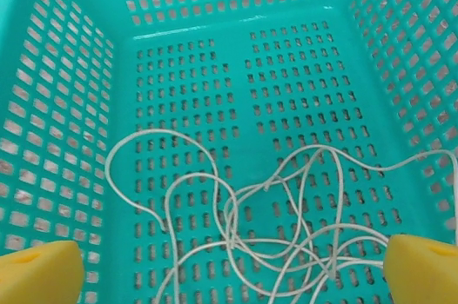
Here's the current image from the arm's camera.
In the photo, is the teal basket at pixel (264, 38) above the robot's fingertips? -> yes
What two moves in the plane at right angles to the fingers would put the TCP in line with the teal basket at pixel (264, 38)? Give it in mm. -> 30 mm right, then 16 mm up
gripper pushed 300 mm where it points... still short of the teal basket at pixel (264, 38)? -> no
